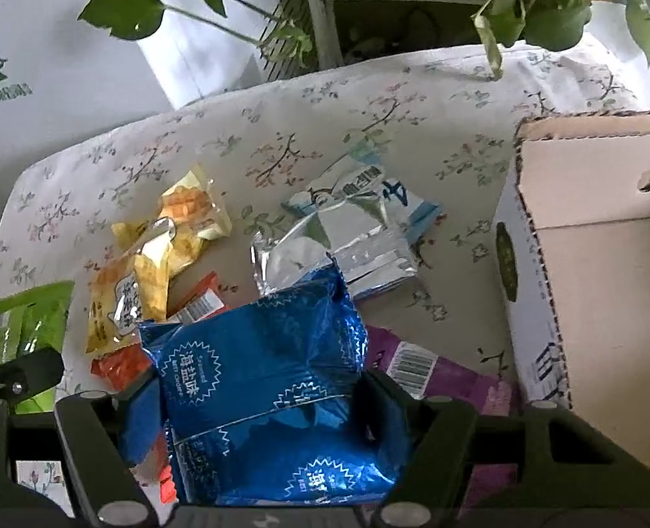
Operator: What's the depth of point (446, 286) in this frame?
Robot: Somewhere near 26.0 cm.
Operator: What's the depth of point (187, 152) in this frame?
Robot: Somewhere near 35.8 cm.
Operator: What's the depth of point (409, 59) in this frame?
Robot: Somewhere near 37.2 cm.
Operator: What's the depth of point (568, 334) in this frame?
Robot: Somewhere near 21.9 cm.
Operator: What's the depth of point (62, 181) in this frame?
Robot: Somewhere near 37.4 cm.
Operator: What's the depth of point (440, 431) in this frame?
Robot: Somewhere near 8.2 cm.
